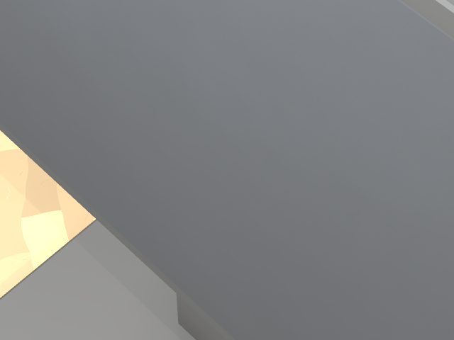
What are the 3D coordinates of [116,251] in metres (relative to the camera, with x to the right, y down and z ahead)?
(-0.063, 0.047, 0.667)

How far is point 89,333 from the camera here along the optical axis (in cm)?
64.1

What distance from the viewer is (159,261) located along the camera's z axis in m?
0.564

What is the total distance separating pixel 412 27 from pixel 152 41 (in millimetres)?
140

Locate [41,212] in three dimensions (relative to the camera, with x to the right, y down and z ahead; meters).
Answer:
(-0.110, 0.025, 0.692)

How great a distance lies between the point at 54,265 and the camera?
66.2cm

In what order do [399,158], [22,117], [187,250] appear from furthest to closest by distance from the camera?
[22,117]
[187,250]
[399,158]

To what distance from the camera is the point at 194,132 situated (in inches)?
17.03

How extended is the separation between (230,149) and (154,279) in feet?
0.835

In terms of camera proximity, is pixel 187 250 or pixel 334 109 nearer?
pixel 334 109

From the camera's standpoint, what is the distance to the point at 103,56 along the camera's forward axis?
0.451 m

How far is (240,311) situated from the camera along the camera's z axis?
52.2cm

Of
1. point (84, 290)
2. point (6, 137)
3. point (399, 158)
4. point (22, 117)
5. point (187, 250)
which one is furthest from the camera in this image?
point (6, 137)

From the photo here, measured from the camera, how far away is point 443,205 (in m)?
0.332

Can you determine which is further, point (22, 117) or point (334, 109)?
point (22, 117)

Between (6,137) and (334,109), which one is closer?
(334,109)

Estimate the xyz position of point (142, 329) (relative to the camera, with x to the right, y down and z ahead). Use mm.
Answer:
(-47, 88, 642)

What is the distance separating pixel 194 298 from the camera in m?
0.559

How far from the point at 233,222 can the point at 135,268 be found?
0.693 ft

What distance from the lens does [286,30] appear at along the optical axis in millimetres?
335

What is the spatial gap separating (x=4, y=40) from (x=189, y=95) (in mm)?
145

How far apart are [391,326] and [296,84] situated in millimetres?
108

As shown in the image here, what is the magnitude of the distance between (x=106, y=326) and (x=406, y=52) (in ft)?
1.252
